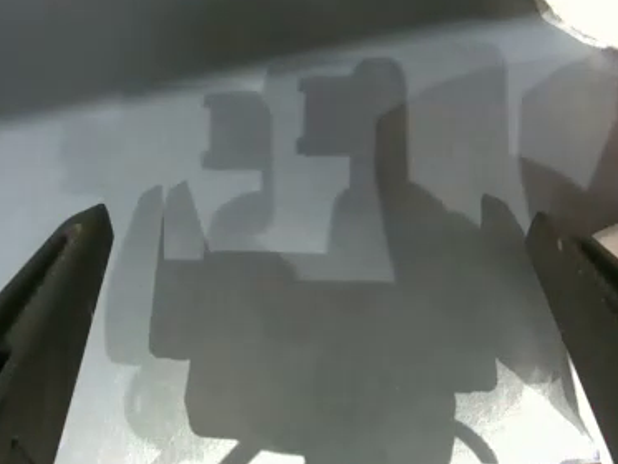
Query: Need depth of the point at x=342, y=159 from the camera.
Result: 17.2 centimetres
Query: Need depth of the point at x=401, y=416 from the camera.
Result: 15.5 centimetres
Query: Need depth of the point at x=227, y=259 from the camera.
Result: 16.8 centimetres
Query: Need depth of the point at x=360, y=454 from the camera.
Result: 15.4 centimetres
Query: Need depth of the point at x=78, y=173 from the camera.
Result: 17.6 centimetres
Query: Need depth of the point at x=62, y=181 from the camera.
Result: 17.6 centimetres
